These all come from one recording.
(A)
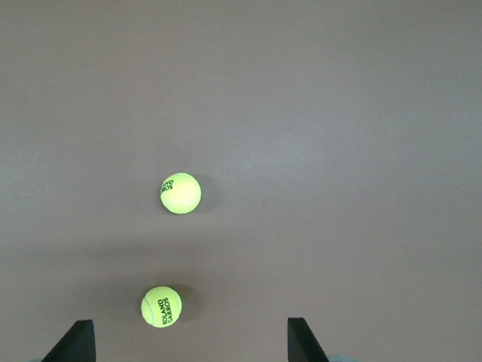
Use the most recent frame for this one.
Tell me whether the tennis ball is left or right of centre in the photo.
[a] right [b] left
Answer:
b
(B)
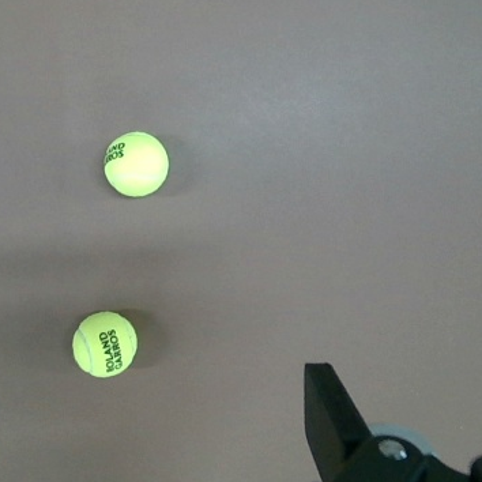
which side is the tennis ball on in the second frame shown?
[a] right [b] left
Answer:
b
